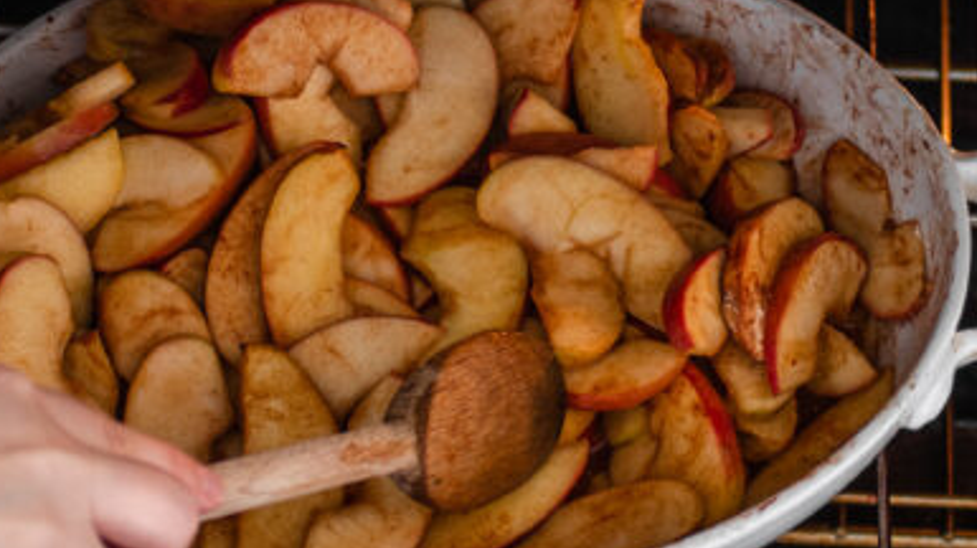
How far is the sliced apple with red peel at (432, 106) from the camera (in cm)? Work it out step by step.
Endpoints: (466, 11), (400, 206)
Physical size ≈ 10.2 cm
Size in the image = sqrt((466 - 400)^2 + (206 - 11)^2) = 206 px
Focal length ≈ 2140 px
Depth = focal length * physical size / size in the image = 2140 * 10.2 / 206 = 106.0 cm
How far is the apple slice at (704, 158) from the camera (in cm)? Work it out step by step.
Endpoints: (691, 105), (700, 200)
Physical size ≈ 4.8 cm
Size in the image = sqrt((700 - 691)^2 + (200 - 105)^2) = 95 px
Depth = focal length * physical size / size in the image = 2140 * 4.8 / 95 = 108.1 cm
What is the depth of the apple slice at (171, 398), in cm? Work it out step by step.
Endpoints: (209, 340), (159, 439)
Physical size ≈ 5.1 cm
Size in the image = sqrt((209 - 159)^2 + (439 - 340)^2) = 111 px
Depth = focal length * physical size / size in the image = 2140 * 5.1 / 111 = 98.3 cm
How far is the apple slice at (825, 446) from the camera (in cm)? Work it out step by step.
Endpoints: (746, 503), (891, 378)
Physical size ≈ 9.0 cm
Size in the image = sqrt((891 - 746)^2 + (503 - 378)^2) = 191 px
Depth = focal length * physical size / size in the image = 2140 * 9.0 / 191 = 100.8 cm
